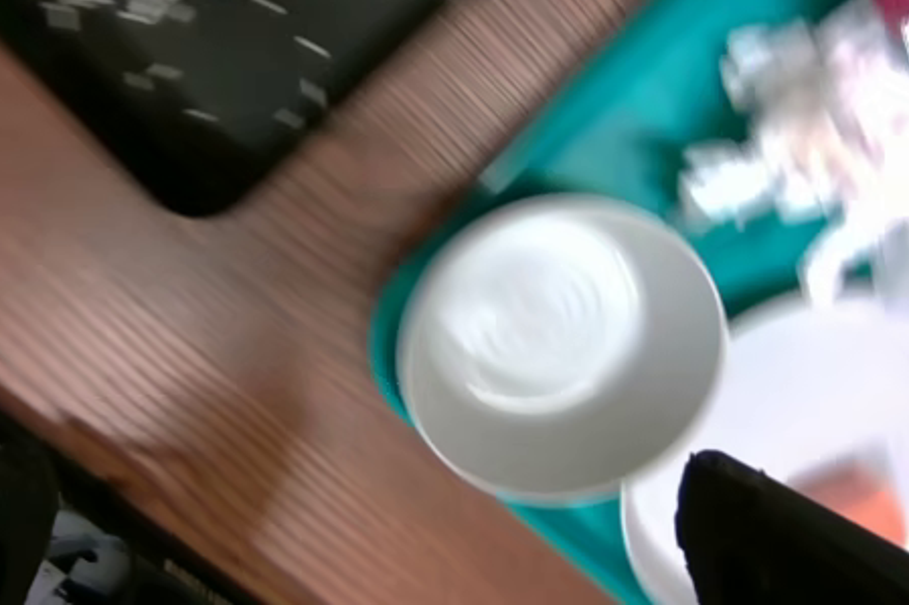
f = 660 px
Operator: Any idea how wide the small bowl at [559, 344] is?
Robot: 4.8 inches
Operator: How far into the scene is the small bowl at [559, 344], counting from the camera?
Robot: 11.1 inches
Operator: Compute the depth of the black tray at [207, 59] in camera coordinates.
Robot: 10.1 inches
